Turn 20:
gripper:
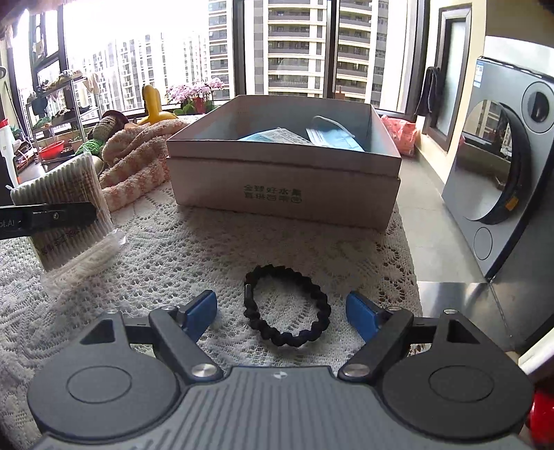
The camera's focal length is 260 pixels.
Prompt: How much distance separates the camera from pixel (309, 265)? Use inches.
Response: roughly 7 inches

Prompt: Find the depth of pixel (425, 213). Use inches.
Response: roughly 45 inches

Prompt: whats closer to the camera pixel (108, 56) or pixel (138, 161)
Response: pixel (138, 161)

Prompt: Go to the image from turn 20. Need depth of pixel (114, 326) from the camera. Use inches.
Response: roughly 3 inches

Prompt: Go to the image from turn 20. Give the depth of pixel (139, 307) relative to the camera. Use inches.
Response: roughly 6 inches

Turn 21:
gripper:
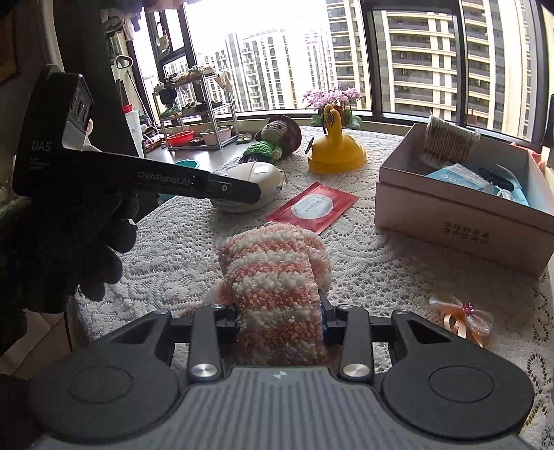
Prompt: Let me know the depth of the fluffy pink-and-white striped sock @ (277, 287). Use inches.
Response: roughly 4 inches

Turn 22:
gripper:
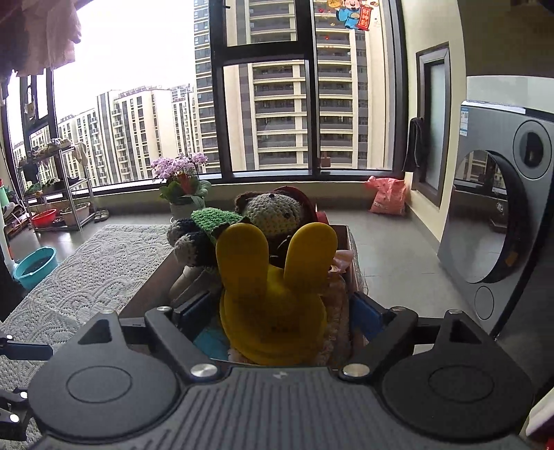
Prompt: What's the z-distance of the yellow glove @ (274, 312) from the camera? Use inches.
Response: roughly 7 inches

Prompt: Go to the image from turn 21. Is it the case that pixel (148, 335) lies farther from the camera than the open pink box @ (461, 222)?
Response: no

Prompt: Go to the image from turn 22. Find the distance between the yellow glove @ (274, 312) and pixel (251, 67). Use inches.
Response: roughly 75 inches

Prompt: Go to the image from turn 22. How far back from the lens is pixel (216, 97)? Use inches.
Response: roughly 66 inches

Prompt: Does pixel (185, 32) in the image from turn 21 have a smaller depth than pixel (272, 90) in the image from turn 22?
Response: no

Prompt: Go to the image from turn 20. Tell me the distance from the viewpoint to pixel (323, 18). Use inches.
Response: roughly 53 inches

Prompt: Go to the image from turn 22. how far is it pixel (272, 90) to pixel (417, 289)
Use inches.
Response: roughly 62 inches

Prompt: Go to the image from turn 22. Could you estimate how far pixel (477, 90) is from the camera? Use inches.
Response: roughly 29 inches

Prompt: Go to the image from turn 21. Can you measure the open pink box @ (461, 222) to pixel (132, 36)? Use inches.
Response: roughly 158 inches

